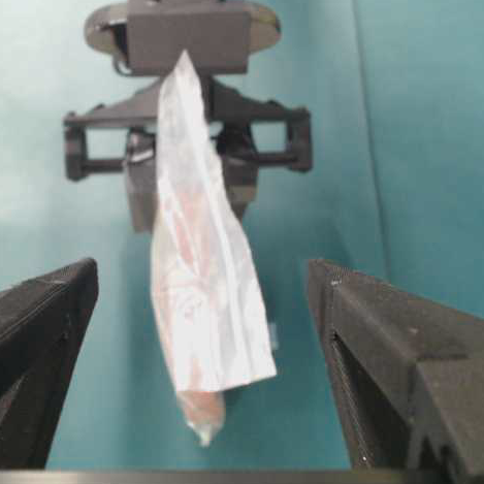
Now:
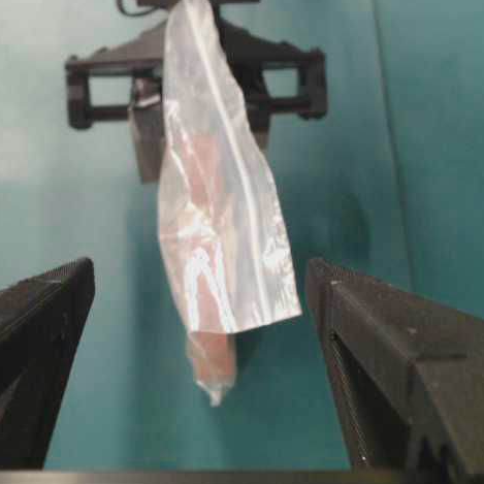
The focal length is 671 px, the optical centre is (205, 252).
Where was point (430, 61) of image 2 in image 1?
[415, 112]
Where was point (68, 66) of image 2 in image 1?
[66, 122]
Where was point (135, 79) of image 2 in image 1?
[130, 134]
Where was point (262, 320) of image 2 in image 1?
[243, 377]
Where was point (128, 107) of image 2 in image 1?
[123, 161]
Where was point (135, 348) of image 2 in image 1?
[125, 389]
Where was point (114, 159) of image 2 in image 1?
[108, 204]
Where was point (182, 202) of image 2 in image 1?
[171, 260]
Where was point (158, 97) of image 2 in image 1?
[151, 152]
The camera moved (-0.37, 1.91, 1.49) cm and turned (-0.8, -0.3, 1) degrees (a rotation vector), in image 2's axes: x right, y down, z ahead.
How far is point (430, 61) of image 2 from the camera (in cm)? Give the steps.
In image 1: (415, 112)
Lens distortion: small
Without the rotation = (415, 112) rotated by (0.8, 0.3, -1) degrees = (417, 98)
Disparity in y = 98 - 61 = 37 px
Pixels from centre = 98 - 252 = -154 px
Depth = (focal length × move down - pixels from centre × move ahead) / disparity = (671 × 1.91 - (-154) × 1.49) / 37 = (1281.61 - (-229.46)) / 37 = 1511.07 / 37 = 40.8 cm
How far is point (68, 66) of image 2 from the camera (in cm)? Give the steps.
In image 1: (66, 122)
Lens distortion: small
Without the rotation = (66, 122) rotated by (0.8, 0.3, -1) degrees = (67, 115)
Disparity in y = 115 - 66 = 49 px
Pixels from centre = 115 - 252 = -137 px
Depth = (focal length × move down - pixels from centre × move ahead) / disparity = (671 × 1.91 - (-137) × 1.49) / 49 = (1281.61 - (-204.13)) / 49 = 1485.74 / 49 = 30.3 cm
